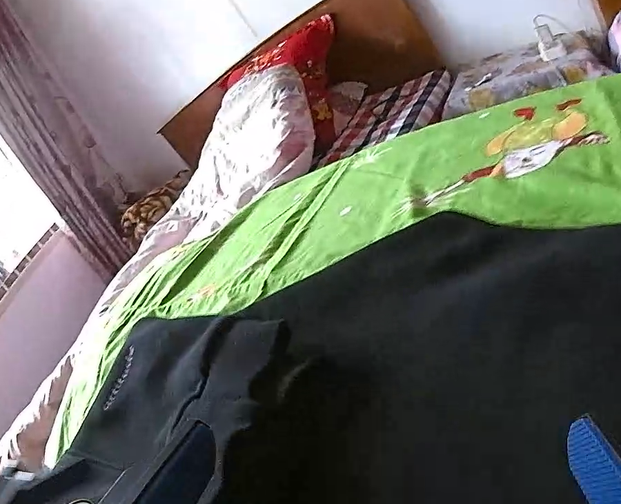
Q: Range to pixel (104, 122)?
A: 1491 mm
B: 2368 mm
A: B
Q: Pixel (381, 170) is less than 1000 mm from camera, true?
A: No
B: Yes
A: B
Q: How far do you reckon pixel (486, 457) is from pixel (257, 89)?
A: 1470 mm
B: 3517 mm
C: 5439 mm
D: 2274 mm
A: A
